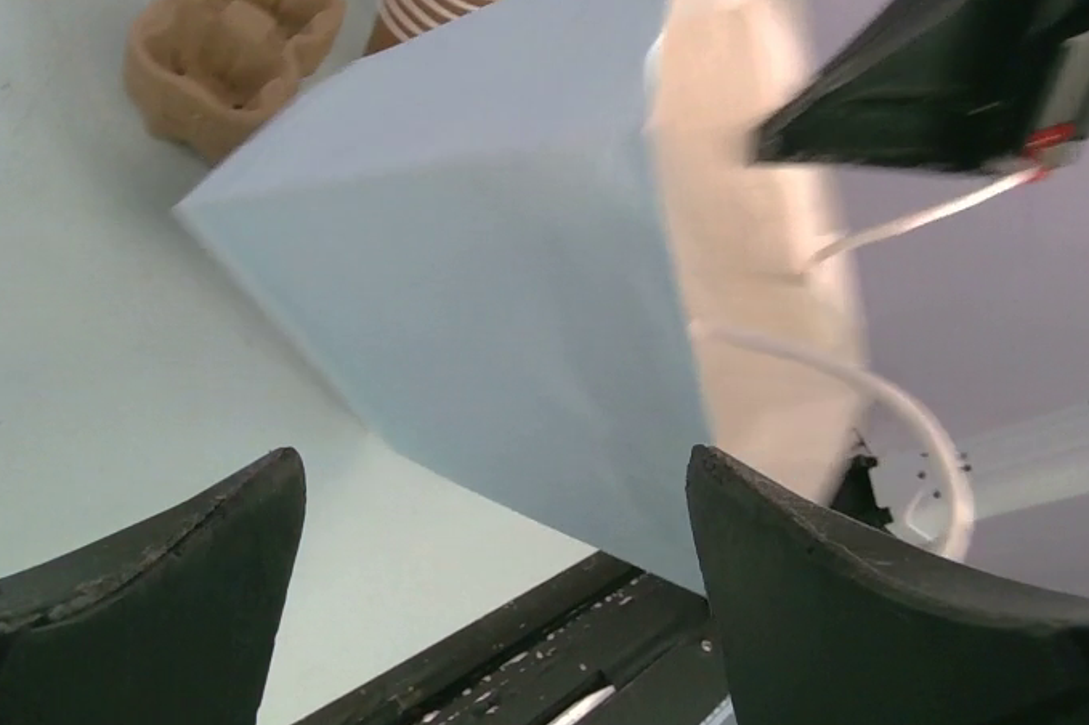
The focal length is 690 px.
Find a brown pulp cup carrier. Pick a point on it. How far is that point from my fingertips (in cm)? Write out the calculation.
Where the fingertips would meet: pixel (495, 461), depth ≈ 14.9 cm
Brown pulp cup carrier: pixel (222, 47), depth ≈ 51.2 cm
Ahead = object depth − fingertip depth = 51.2 − 14.9 = 36.3 cm
Right of the fingertips ≈ -20.8 cm
Down from the fingertips ≈ -26.6 cm
Distance = √(ahead² + right² + down²) = √(36.3² + (-20.8)² + (-26.6)²) = 49.6 cm
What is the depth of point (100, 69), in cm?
51.5
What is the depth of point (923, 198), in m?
0.77
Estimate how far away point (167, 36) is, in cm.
47.7
